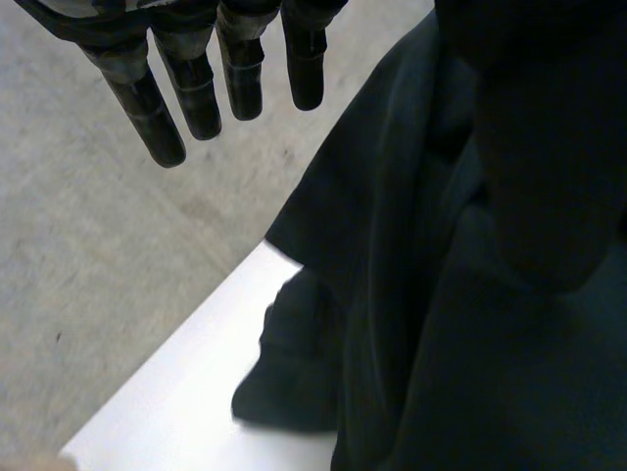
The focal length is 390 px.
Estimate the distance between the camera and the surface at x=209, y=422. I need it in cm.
27.5 centimetres
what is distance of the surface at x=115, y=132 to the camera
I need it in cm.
52.1 centimetres
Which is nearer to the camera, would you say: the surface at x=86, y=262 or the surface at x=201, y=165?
the surface at x=86, y=262
